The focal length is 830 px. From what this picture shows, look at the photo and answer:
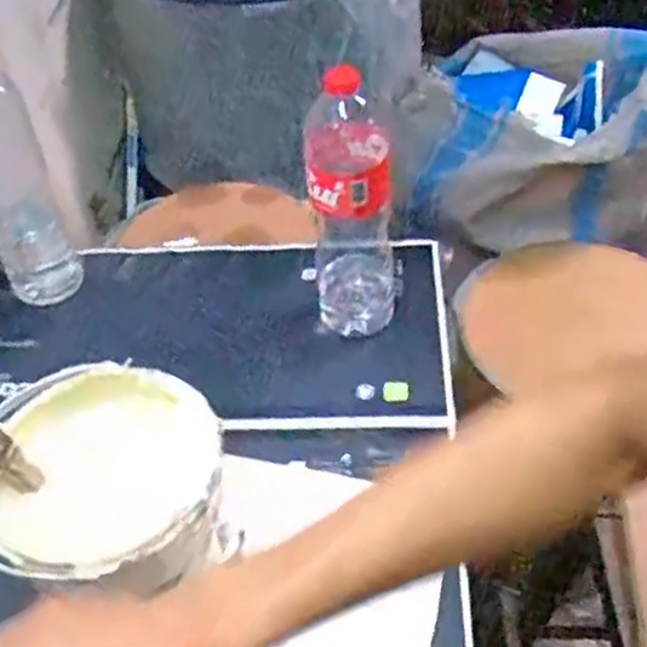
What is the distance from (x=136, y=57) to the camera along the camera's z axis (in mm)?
1748

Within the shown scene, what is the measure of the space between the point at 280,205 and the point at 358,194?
28.08 inches

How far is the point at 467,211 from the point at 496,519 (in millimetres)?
1156

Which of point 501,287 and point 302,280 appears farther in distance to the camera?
point 501,287

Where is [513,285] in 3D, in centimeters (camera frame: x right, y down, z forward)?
(34.8, -7.0, 151.7)

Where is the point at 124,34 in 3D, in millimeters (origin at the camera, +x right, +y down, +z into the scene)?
(-410, -595, 1707)

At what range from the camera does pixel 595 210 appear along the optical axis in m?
1.47

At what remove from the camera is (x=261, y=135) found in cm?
173.2

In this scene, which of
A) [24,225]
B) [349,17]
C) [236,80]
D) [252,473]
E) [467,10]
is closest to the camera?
[252,473]

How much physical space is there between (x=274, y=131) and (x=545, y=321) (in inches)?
26.13

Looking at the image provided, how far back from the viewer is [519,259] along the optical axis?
1501mm

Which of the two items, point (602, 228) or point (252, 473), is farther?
point (602, 228)

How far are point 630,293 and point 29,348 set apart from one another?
3.370 feet

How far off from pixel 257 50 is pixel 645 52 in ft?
2.30

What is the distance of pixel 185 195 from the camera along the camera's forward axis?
59.79 inches

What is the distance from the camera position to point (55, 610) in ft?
1.31

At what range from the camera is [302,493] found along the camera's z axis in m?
0.85

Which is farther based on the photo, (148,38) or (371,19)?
(148,38)

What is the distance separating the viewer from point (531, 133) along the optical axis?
4.688 feet

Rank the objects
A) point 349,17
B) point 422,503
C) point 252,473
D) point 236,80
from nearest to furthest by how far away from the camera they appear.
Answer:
point 422,503
point 252,473
point 349,17
point 236,80

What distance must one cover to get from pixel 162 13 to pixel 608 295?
3.260 feet

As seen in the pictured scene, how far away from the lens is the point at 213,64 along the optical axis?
5.379 ft

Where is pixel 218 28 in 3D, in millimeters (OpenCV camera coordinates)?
(-198, -559, 1568)
